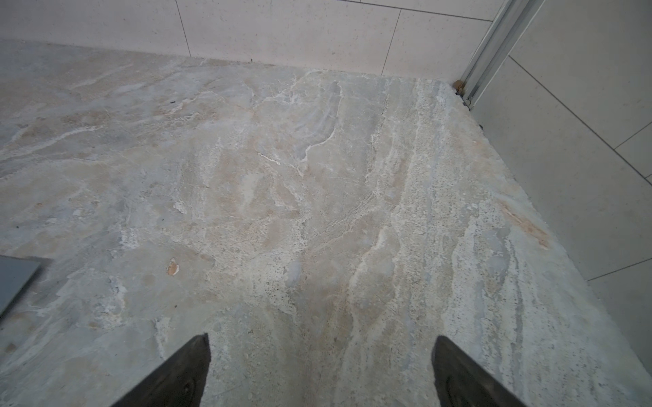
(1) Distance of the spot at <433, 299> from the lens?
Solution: 17.4 cm.
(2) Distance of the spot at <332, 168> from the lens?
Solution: 23.8 cm.
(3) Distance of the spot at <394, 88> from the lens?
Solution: 34.4 cm.
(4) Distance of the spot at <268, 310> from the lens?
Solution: 15.7 cm.
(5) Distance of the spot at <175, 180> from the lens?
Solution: 20.8 cm.
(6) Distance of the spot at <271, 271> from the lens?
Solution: 17.2 cm.
